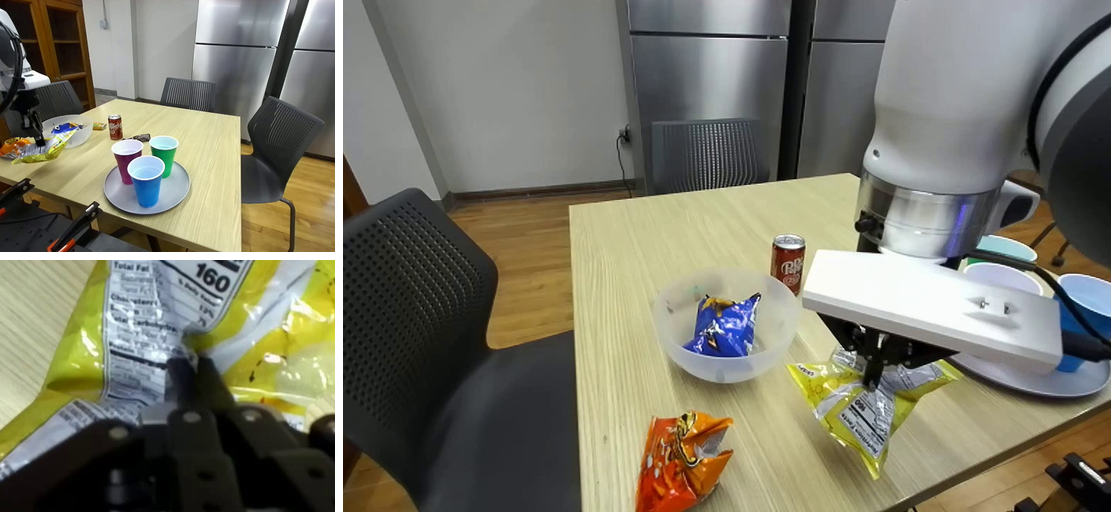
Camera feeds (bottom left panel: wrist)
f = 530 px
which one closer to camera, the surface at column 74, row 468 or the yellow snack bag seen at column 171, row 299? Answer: surface at column 74, row 468
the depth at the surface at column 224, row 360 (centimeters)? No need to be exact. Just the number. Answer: 17
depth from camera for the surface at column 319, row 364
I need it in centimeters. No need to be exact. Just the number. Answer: 17
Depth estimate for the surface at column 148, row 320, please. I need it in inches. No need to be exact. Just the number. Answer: 7
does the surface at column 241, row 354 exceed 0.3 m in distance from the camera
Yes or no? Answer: no
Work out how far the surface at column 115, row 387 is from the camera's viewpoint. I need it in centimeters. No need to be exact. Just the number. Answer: 18
